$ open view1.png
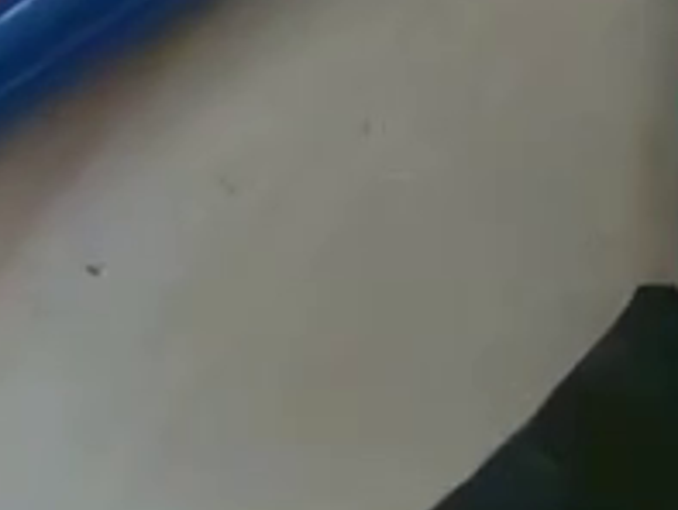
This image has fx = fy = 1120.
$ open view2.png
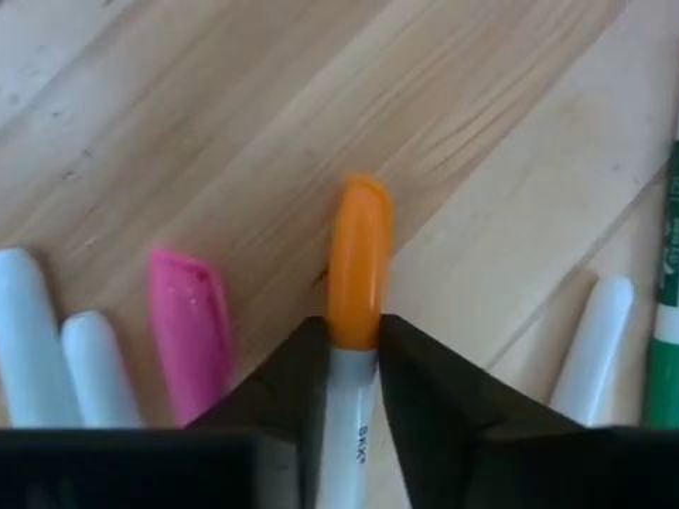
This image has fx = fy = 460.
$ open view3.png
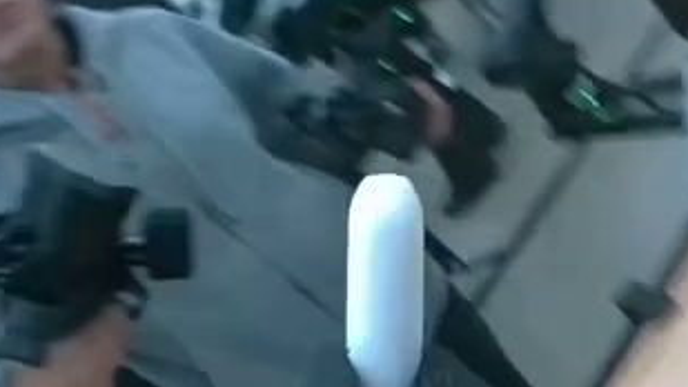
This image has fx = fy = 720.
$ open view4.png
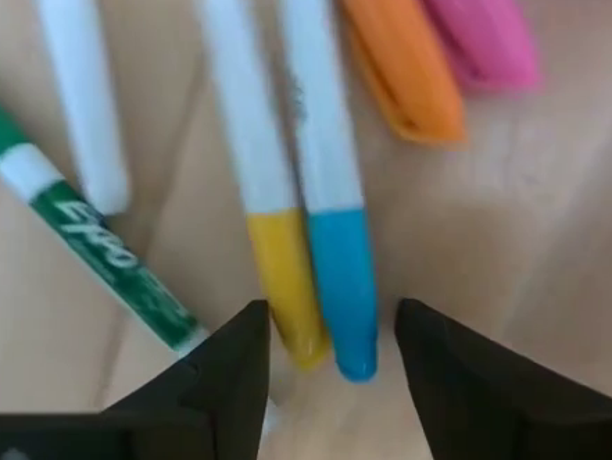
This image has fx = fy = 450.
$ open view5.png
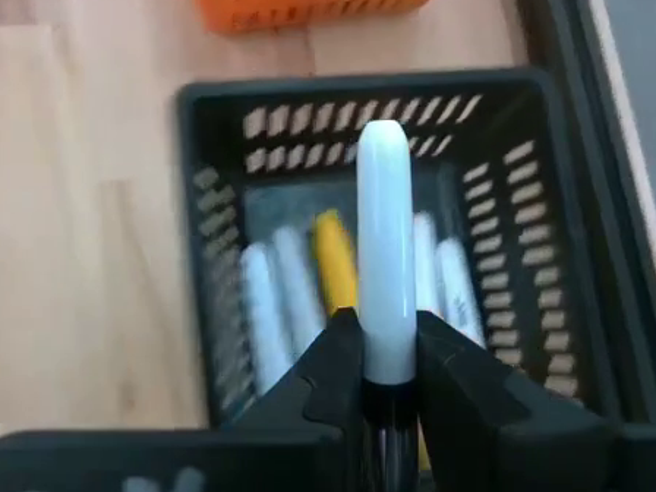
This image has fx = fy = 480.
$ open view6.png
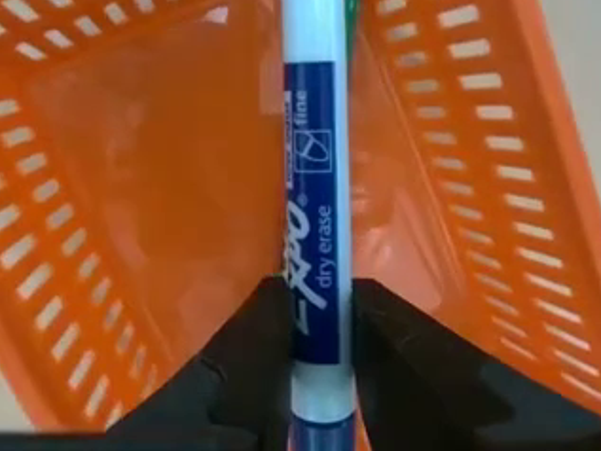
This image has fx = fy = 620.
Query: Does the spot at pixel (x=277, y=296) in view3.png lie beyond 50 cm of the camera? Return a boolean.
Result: true
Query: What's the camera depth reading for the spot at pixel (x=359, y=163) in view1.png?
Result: ~11.0 cm
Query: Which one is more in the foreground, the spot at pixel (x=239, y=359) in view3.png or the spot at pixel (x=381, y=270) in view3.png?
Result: the spot at pixel (x=381, y=270) in view3.png
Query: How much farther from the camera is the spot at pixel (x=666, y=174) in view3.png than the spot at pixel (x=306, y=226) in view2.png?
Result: 65.4 cm
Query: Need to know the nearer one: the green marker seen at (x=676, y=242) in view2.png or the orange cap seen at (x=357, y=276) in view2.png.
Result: the orange cap
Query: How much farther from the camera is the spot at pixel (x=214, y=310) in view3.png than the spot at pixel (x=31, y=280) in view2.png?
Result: 61.7 cm
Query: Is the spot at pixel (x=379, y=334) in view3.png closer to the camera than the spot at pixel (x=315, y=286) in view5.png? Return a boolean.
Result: true
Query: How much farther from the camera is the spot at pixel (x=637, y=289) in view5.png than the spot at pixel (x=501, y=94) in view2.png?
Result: 6.6 cm
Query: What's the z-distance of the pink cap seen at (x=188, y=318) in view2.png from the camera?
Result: ~8.9 cm
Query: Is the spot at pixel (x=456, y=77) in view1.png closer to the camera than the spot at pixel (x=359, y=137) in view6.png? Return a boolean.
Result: true
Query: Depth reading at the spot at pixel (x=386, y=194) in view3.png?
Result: ~9.7 cm
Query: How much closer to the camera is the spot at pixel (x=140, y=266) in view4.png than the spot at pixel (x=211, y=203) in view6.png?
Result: 5.7 cm
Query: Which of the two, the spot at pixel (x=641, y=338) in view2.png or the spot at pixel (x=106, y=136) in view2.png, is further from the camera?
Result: the spot at pixel (x=641, y=338) in view2.png
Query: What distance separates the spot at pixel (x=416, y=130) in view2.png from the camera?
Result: ~10.8 cm
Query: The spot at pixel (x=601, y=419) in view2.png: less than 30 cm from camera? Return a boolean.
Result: true
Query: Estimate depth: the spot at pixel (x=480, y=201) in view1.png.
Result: ~10.8 cm
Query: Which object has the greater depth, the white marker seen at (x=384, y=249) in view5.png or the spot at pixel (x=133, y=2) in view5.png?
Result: the spot at pixel (x=133, y=2) in view5.png
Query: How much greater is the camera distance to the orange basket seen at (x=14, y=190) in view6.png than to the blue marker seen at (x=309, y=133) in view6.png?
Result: ~3.1 cm
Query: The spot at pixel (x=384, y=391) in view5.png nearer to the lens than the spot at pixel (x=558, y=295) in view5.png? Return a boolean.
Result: true
